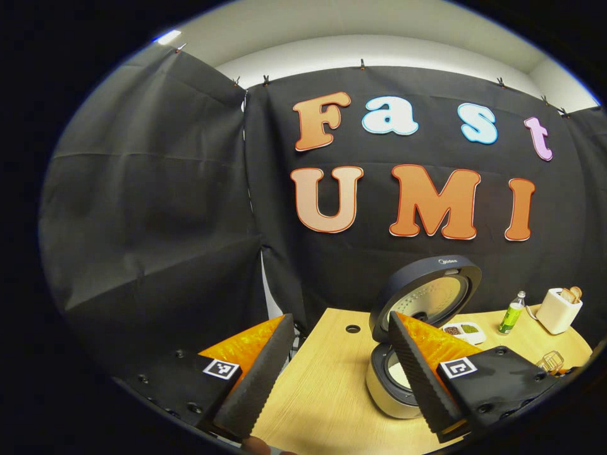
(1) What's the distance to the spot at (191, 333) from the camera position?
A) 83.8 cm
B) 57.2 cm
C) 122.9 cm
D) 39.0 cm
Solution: B) 57.2 cm
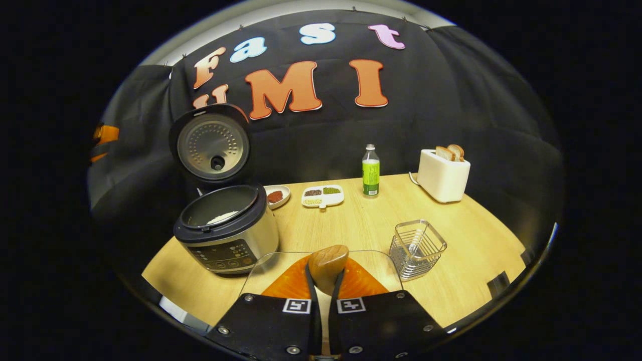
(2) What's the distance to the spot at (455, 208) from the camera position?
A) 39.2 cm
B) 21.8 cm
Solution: A) 39.2 cm
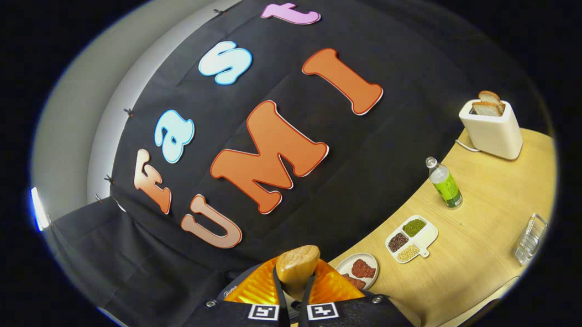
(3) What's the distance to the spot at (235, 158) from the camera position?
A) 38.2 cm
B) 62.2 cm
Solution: B) 62.2 cm
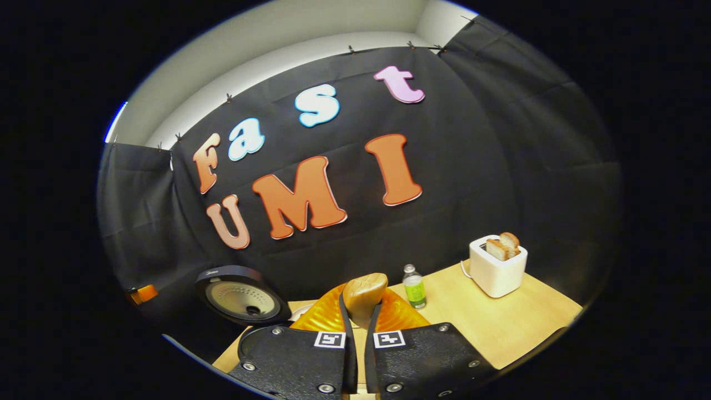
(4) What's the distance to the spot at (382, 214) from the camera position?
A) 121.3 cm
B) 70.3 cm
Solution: B) 70.3 cm
